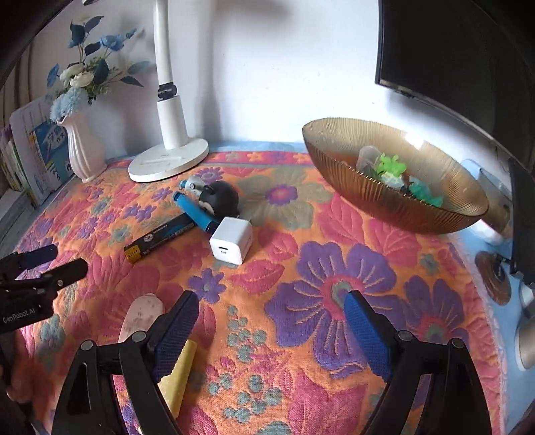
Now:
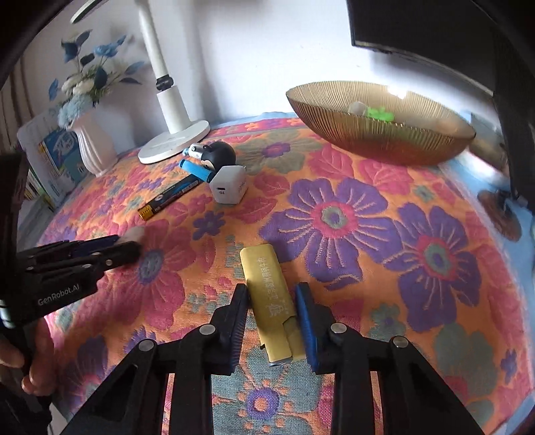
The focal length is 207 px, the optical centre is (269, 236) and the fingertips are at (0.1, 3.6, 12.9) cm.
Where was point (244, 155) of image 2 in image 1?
[246, 195]
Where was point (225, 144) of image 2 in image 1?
[228, 183]
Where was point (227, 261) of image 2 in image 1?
[230, 338]
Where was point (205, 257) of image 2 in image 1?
[204, 329]
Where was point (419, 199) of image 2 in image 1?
[425, 271]
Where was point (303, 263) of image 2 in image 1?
[311, 348]
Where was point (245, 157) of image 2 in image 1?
[247, 199]
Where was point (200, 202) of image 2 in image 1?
[195, 253]
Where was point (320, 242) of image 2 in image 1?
[329, 326]
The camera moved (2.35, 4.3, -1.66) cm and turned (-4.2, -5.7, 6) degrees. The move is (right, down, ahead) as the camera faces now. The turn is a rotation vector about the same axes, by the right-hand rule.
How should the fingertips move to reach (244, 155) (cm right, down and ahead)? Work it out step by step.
Match in image 1: (246, 195)
Lens distortion: too large to triangulate
Estimated depth ≈ 25.5 cm
Right of the camera ≈ -3.3 cm
Down from the camera ≈ -10.7 cm
Offset = (right, down, depth) − fingertips = (-3.3, -10.7, 25.5) − (0.1, 3.6, 12.9) = (-3.4, -14.3, 12.6) cm
Between the fingers? no
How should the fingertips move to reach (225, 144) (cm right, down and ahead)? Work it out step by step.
Match in image 1: (228, 183)
Lens distortion: too large to triangulate
Estimated depth ≈ 21.1 cm
Right of the camera ≈ -4.9 cm
Down from the camera ≈ -10.4 cm
Offset = (right, down, depth) − fingertips = (-4.9, -10.4, 21.1) − (0.1, 3.6, 12.9) = (-5.0, -14.0, 8.2) cm
Between the fingers? no
